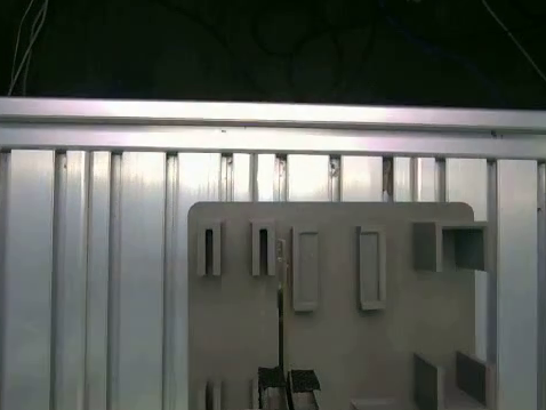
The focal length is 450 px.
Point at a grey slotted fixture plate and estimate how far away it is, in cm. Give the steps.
Position in the image: (380, 319)
Opposite edges: (190, 311), (473, 311)
Span in the image = 473 - 190 = 283 px
Real span ≈ 20.5 cm
Distance = focal length × real span / span in the image = 450 × 20.5 / 283 = 32.6 cm
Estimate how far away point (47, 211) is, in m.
0.32
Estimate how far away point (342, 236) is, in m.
0.32
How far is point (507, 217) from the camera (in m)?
0.34
